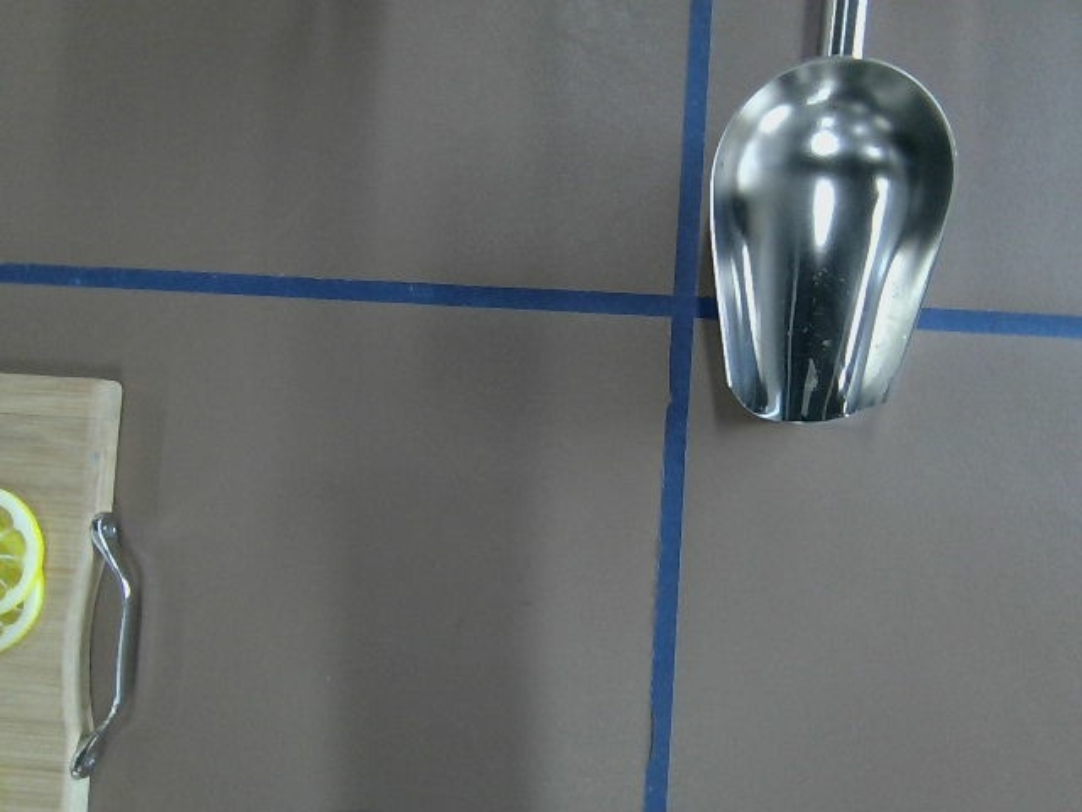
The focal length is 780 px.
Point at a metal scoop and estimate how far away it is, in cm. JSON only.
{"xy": [836, 159], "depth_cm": 31.3}
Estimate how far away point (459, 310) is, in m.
0.35
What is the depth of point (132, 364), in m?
0.36
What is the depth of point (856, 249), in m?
0.31
